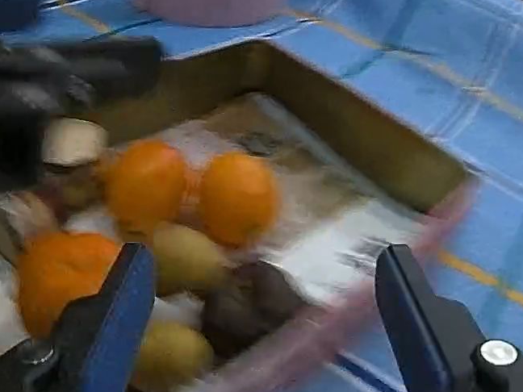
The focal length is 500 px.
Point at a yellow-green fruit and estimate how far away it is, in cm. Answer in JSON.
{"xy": [191, 260], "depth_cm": 16.8}
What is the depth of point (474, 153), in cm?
28.7
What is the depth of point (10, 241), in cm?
16.8
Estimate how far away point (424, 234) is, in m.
0.16
